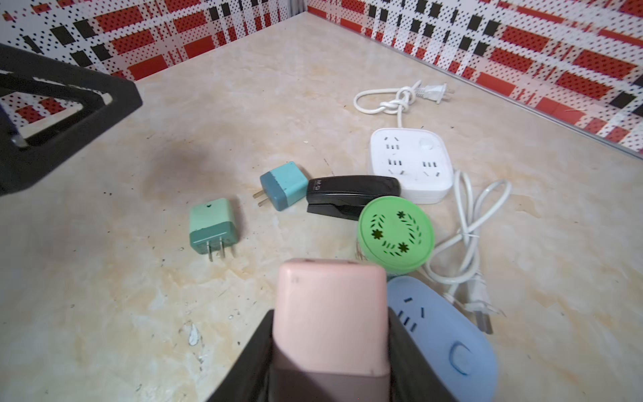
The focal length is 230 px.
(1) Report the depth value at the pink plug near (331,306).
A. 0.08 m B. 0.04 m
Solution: A.
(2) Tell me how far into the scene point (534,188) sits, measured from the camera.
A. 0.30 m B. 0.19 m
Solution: A.
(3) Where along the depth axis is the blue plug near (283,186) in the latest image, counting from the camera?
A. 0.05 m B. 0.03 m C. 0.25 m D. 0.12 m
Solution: C.
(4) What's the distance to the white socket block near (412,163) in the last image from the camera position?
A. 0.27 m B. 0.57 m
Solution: A.
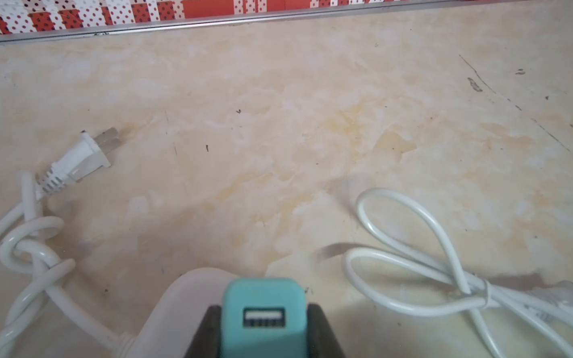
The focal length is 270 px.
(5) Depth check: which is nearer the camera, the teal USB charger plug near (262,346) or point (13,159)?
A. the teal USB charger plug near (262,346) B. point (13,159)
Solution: A.
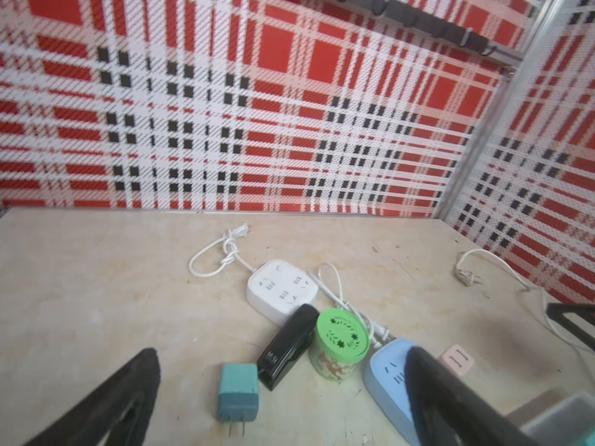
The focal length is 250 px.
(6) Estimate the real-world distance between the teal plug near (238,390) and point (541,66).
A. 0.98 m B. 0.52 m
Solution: A.
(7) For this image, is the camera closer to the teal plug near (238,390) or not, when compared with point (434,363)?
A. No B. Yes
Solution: A.
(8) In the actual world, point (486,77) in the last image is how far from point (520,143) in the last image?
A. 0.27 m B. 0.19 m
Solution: B.
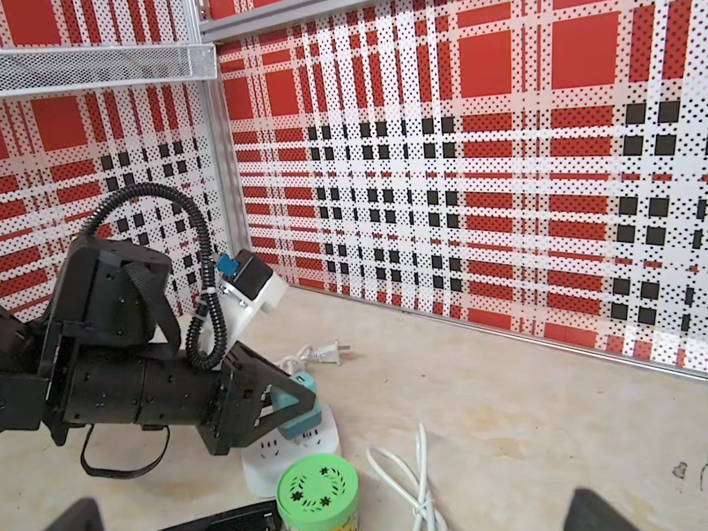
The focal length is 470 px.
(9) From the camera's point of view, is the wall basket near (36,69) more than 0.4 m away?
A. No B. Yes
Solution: B.
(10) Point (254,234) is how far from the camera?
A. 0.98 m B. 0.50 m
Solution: A.
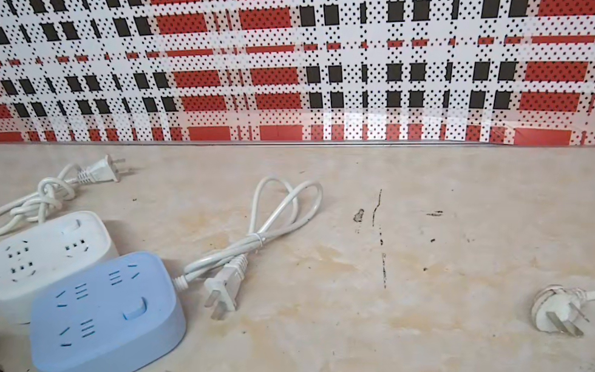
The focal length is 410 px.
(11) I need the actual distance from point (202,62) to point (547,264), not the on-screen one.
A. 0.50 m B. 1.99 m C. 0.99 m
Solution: A.
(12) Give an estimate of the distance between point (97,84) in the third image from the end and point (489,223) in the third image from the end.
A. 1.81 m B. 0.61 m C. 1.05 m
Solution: C.
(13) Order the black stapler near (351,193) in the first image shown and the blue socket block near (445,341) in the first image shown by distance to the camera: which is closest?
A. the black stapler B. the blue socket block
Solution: B.
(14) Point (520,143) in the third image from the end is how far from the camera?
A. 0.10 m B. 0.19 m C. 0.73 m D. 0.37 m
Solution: C.
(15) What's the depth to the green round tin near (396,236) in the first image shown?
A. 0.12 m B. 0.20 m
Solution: B.
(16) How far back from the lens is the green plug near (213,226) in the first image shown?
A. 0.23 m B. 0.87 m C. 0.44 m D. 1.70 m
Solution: A.
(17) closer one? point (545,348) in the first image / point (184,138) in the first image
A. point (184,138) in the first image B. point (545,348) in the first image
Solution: B.
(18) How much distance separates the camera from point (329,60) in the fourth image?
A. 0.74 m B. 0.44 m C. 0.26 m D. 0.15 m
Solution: A.
